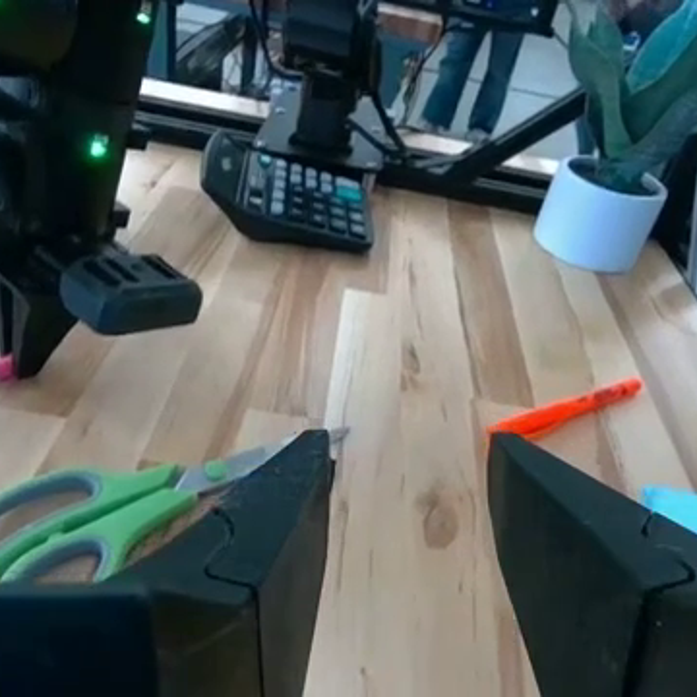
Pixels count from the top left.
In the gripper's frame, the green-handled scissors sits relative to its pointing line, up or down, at 11 cm down.
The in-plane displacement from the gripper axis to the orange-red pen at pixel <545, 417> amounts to 10 cm right and 11 cm down.
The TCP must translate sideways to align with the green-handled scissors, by 12 cm left.
